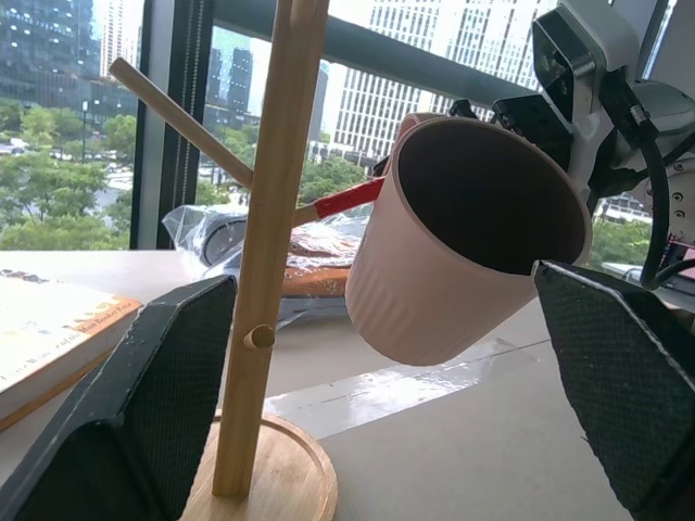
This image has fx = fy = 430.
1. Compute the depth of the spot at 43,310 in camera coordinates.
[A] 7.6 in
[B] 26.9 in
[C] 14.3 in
C
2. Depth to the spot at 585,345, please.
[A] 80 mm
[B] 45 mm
A
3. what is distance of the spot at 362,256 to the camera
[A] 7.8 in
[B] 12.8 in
A
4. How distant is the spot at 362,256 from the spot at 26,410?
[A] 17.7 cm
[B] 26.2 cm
B
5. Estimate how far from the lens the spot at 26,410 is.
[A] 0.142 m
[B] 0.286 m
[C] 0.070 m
B
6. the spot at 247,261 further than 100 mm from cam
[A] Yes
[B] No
A
